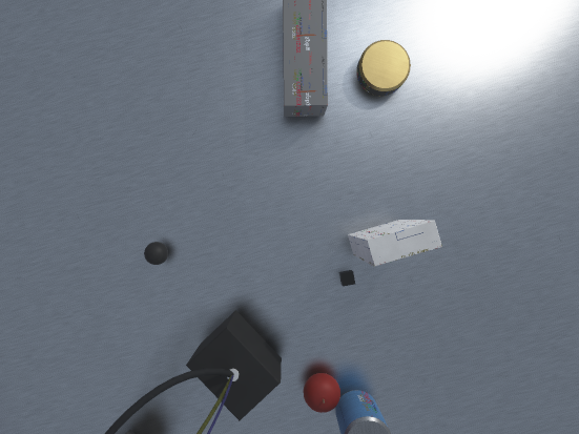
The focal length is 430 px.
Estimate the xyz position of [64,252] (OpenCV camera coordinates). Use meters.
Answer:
(-0.396, 0.063, 0.754)

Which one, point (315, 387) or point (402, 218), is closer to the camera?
point (315, 387)

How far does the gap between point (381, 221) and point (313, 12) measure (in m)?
0.357

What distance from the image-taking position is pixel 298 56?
0.686 meters

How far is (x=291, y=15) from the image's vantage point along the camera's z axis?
686 millimetres

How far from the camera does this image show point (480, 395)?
0.760 metres

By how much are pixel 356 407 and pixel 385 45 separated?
590mm

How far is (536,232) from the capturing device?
0.761 meters

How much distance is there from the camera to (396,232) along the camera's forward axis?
580 millimetres

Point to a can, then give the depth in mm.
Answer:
(383, 67), 724 mm

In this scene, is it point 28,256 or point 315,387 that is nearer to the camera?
point 315,387

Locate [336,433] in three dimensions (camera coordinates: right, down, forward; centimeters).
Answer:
(8.4, 38.3, 75.8)

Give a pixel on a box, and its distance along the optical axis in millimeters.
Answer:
(394, 241), 580 millimeters

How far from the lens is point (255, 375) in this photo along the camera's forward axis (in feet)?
2.095

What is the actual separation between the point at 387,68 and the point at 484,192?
272 mm

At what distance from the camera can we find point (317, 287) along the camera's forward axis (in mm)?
758

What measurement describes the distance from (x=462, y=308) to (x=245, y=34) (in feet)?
1.999

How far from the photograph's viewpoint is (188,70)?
2.482 feet
